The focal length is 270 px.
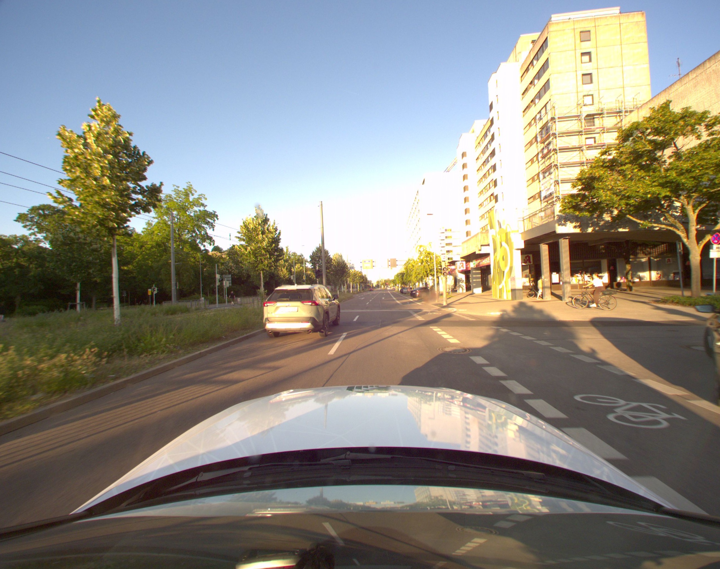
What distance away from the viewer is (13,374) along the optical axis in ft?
10.9

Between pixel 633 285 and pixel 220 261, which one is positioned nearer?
pixel 633 285

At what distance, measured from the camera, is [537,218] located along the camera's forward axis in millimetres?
19689

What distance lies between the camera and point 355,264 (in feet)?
185

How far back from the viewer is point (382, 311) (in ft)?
57.5

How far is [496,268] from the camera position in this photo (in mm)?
25171

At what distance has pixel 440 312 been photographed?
1628cm

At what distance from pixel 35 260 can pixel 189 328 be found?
5329cm

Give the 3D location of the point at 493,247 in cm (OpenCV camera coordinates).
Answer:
(1217, -334, 2556)

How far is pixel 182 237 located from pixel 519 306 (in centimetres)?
5059

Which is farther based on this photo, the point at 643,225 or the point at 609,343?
the point at 643,225

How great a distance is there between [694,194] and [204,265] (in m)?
63.7

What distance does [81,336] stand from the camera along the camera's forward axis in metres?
5.15

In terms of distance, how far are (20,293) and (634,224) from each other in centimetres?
6319

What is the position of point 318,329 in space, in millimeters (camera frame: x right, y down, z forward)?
(-1337, 1310, 7752)

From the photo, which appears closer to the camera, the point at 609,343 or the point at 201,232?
the point at 609,343

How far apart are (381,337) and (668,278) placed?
33618mm

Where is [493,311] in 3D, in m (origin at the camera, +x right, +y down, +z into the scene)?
(7.24, 1.59, 15.21)

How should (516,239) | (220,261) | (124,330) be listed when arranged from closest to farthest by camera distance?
(124,330) → (516,239) → (220,261)

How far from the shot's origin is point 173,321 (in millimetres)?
7502

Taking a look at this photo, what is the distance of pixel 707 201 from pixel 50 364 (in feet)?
87.4

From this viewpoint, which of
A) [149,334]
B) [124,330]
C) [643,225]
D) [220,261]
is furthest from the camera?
[220,261]

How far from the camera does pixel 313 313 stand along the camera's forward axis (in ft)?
24.6
